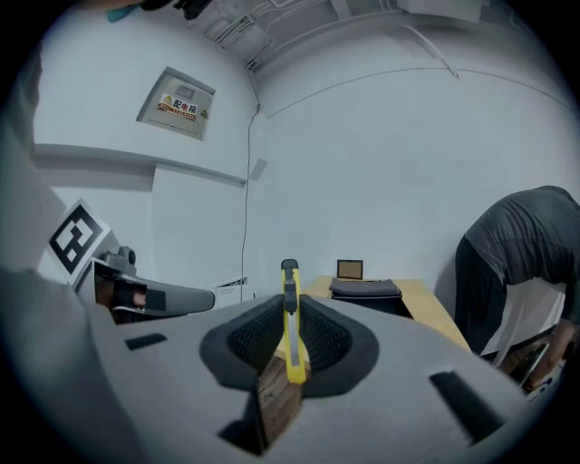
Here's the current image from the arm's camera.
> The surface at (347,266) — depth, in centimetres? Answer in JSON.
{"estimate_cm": 75.4}
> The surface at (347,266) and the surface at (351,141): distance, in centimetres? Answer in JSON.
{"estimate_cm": 76.5}
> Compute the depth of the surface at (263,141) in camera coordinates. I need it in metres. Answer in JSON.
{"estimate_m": 1.047}
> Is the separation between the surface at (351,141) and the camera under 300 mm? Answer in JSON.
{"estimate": false}
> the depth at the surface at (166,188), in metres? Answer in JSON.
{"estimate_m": 0.615}
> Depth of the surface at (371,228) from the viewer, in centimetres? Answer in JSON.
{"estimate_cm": 69.0}
